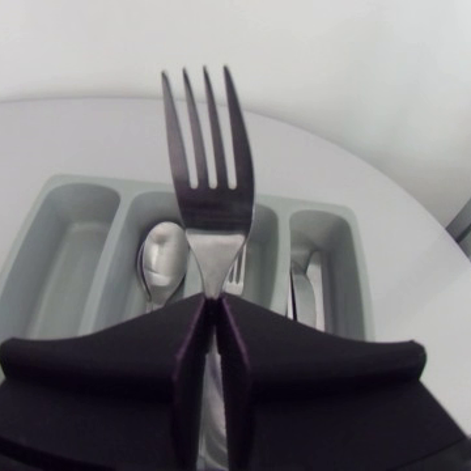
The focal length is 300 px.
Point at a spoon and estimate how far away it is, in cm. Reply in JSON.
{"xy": [164, 250], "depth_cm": 24.8}
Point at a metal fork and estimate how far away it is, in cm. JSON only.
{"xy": [216, 208], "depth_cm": 10.3}
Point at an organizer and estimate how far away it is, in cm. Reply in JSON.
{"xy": [67, 292], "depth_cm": 23.9}
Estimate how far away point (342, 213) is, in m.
0.24
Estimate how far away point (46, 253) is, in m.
0.24
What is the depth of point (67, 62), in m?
0.42
